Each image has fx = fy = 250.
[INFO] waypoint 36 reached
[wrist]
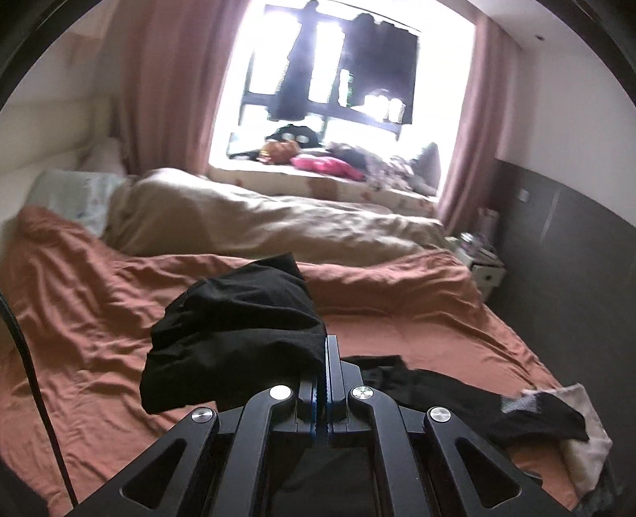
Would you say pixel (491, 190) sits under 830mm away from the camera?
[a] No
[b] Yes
a
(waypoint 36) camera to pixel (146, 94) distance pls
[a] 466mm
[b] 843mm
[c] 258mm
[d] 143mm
b
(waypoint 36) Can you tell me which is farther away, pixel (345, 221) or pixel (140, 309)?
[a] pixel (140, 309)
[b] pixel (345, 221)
b
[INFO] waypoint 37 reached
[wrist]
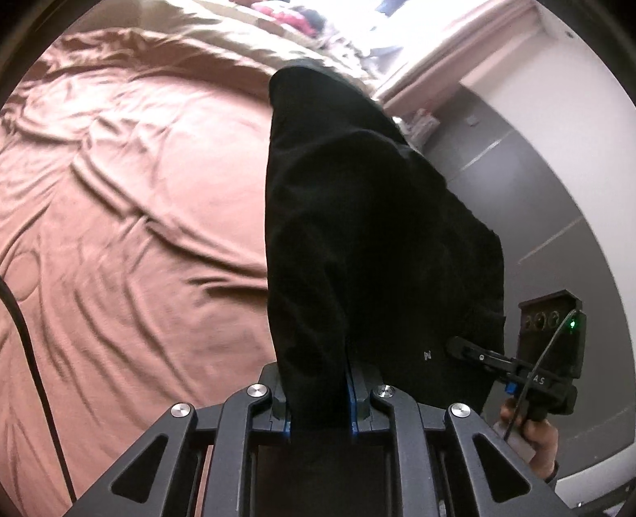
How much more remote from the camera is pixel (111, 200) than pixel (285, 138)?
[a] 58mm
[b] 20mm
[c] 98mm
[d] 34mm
c
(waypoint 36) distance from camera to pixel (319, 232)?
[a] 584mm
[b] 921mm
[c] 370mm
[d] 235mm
b
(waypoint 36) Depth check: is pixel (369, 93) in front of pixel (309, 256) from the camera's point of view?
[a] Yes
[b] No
b
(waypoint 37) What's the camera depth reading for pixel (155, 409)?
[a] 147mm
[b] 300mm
a
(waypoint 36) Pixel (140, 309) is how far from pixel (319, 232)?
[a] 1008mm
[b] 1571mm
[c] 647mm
c
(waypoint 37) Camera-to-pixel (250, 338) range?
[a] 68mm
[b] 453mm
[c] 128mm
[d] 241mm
d
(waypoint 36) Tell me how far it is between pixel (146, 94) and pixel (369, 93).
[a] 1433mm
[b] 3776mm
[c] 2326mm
a
